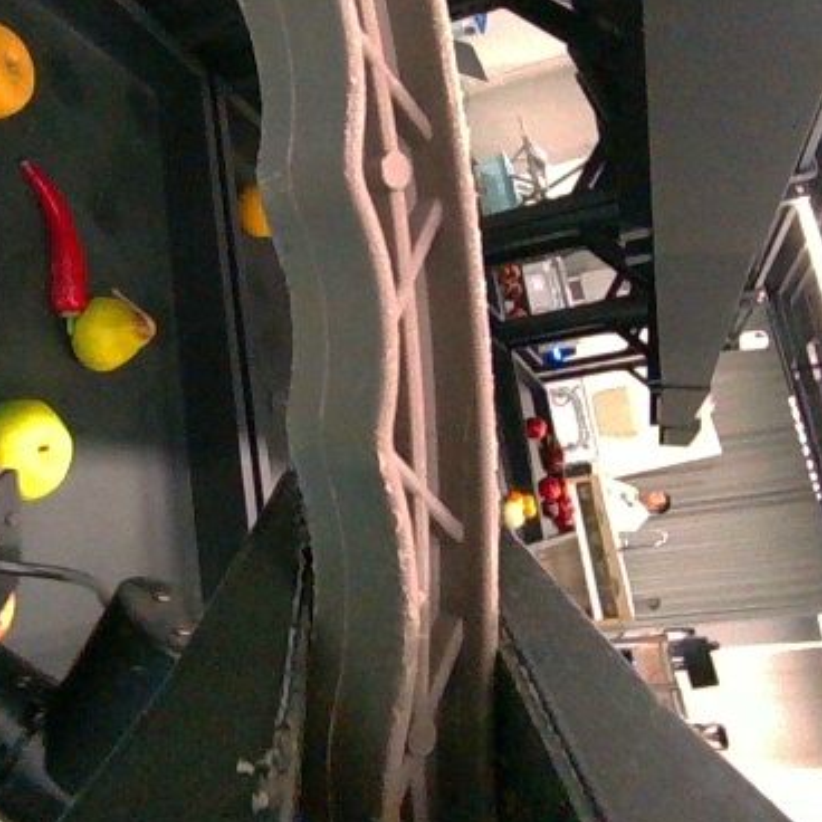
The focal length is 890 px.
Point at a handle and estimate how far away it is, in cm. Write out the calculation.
Pixel: (358, 213)
Opposite edges: (291, 304), (483, 285)
Size in pixels = √((483 − 291)² + (304 − 285)²) = 193 px
Real size ≈ 1.6 cm
Depth = focal length × real size ÷ size in pixels = 890 × 1.6 ÷ 193 = 7.4 cm
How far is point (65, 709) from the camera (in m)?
0.351
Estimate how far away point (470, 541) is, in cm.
7.1
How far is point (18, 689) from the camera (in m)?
0.359
